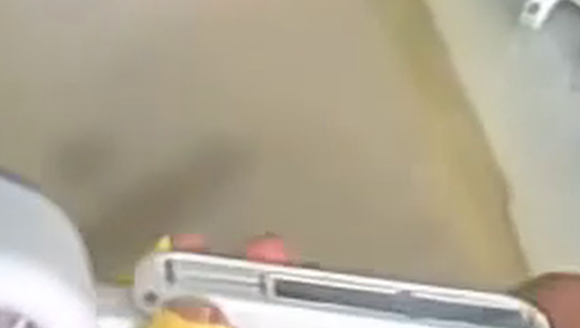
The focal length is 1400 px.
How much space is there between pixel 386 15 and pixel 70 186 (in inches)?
5.31

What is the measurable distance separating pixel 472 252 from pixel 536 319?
132 mm

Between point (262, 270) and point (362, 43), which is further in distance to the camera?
point (362, 43)

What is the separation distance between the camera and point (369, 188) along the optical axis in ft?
1.67

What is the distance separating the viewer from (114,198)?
506 millimetres

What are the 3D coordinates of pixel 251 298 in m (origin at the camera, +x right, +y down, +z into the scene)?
(-0.009, 0.032, 0.330)

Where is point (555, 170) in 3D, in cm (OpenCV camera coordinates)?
(9.5, 0.2, 49.6)

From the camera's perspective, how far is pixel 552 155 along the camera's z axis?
19.69 inches

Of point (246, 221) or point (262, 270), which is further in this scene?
point (246, 221)

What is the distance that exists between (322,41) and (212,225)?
3.31 inches

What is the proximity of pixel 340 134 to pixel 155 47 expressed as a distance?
78 millimetres

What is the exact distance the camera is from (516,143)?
50.4 centimetres

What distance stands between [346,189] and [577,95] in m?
0.09

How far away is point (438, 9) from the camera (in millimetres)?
532

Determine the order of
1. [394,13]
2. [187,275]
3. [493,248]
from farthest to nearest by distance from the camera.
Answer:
1. [394,13]
2. [493,248]
3. [187,275]

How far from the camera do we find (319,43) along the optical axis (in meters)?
0.53

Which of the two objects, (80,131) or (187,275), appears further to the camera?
(80,131)

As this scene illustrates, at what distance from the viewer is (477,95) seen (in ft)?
1.69

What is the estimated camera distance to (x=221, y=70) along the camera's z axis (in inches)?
20.91

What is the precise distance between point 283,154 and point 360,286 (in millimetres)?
171

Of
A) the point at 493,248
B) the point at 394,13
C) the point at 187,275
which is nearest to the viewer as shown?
the point at 187,275

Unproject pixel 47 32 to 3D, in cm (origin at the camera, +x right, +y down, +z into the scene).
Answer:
(-8.9, -4.8, 53.2)

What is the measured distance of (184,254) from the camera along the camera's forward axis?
13.55 inches
